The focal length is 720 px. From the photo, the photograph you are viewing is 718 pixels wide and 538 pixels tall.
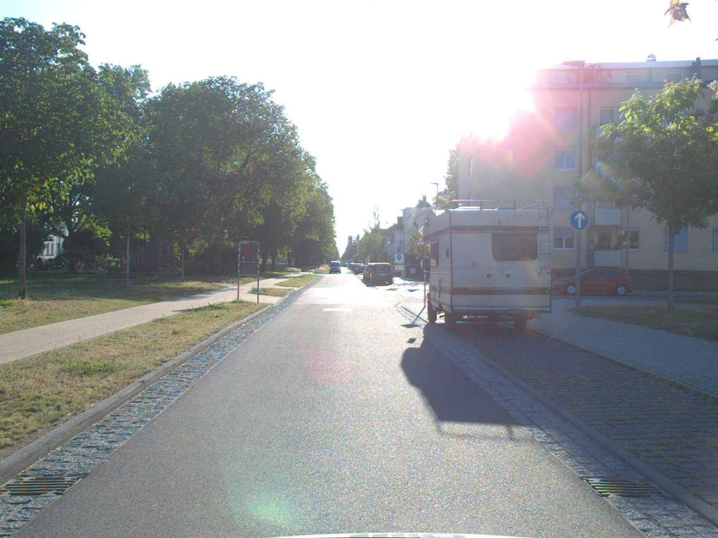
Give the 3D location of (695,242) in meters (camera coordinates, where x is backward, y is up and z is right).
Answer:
(-50.82, 1.77, 23.74)

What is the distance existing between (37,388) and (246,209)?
45.8 metres

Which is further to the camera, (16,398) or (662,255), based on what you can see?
(662,255)

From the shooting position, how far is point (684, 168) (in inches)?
685

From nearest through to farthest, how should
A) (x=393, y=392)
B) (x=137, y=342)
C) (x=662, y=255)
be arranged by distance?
1. (x=393, y=392)
2. (x=137, y=342)
3. (x=662, y=255)

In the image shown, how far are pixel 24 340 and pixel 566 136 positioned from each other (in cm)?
4602

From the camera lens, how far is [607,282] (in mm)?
38968

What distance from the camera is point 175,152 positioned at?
143ft

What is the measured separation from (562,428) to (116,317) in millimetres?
13245

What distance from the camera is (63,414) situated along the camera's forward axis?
7.16 metres

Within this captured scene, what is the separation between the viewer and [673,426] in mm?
7023

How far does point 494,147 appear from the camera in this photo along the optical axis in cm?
5242

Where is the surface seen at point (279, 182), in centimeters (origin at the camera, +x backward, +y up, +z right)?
(-4803, 545, -523)

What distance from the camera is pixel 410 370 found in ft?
34.5

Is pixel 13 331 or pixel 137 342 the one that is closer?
pixel 137 342

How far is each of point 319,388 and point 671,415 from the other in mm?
4009

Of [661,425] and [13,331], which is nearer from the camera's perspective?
[661,425]

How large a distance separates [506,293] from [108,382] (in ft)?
29.3

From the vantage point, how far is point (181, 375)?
10.2m

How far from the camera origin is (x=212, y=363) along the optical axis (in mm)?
11181

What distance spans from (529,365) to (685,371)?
225 cm

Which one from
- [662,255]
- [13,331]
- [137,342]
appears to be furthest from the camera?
[662,255]

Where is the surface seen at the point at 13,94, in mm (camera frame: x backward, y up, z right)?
(-18177, 4153, -8608)
